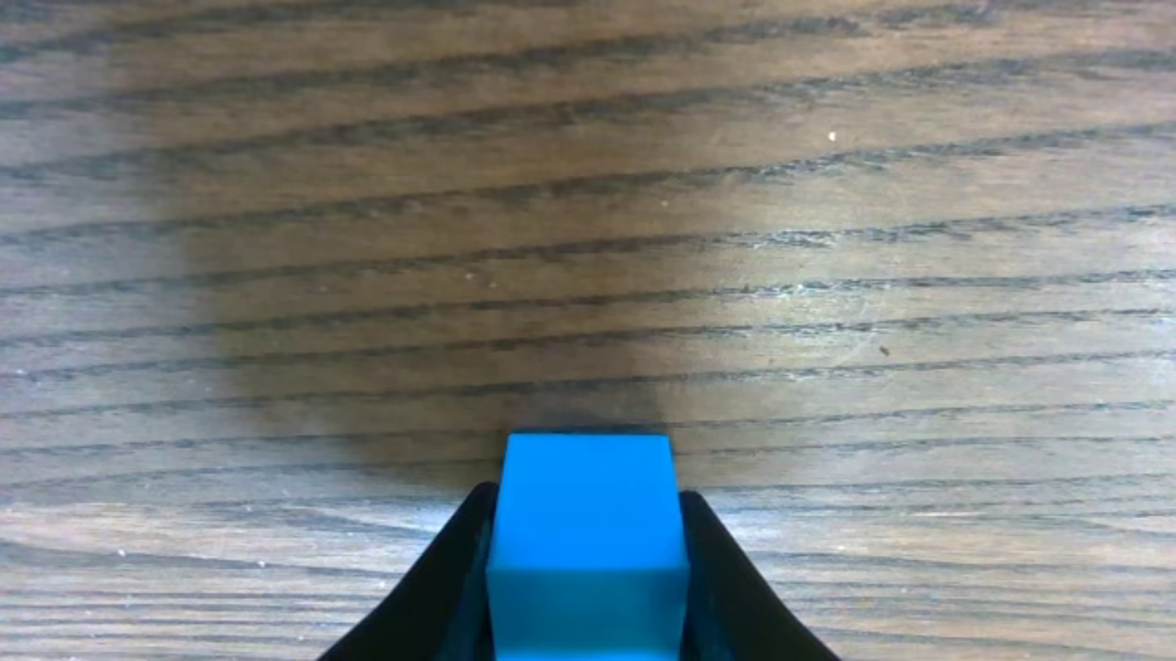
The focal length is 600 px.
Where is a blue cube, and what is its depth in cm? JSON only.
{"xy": [590, 568], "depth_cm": 7.4}
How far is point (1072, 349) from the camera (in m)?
0.092
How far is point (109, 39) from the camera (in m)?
0.070
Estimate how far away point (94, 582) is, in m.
0.113
